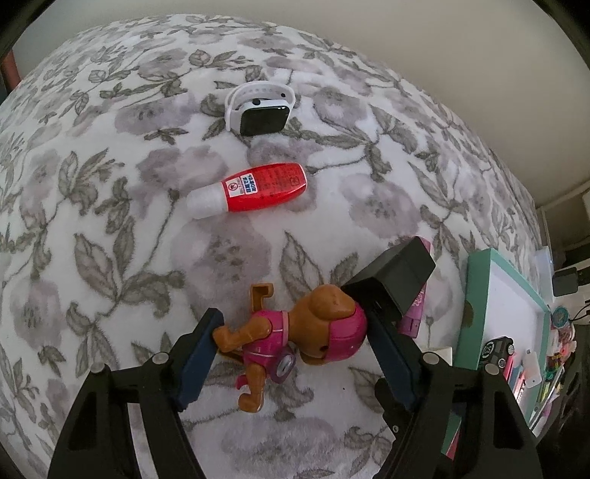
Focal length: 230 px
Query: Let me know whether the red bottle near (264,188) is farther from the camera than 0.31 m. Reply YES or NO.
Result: NO
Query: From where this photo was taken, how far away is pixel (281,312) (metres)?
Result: Approx. 0.109 m
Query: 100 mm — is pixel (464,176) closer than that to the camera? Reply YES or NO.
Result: NO
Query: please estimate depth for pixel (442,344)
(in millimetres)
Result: Approx. 158 mm
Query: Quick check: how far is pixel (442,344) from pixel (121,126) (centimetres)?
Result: Approx. 33.5 cm
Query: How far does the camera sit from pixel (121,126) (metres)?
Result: Approx. 0.141 m
